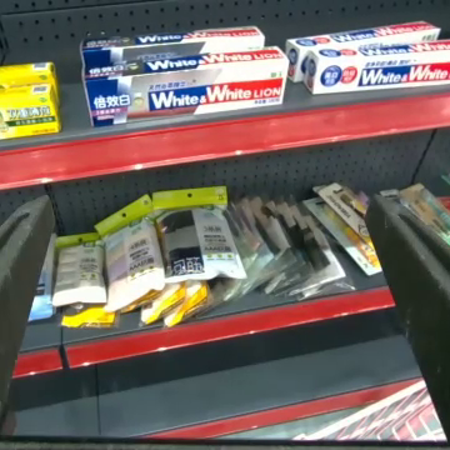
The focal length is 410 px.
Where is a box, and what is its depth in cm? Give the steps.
Position in the image: (215, 81)
Edges: (87, 97), (286, 73)
Span in pixels = sqrt((286 - 87)^2 + (97 - 73)^2) = 200 px
Physical span: about 22.7 cm
Distance = focal length * physical span / span in pixels = 410 * 22.7 / 200 = 46.5 cm
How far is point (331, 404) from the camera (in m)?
1.024
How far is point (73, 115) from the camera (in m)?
0.497
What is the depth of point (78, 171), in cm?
46.9
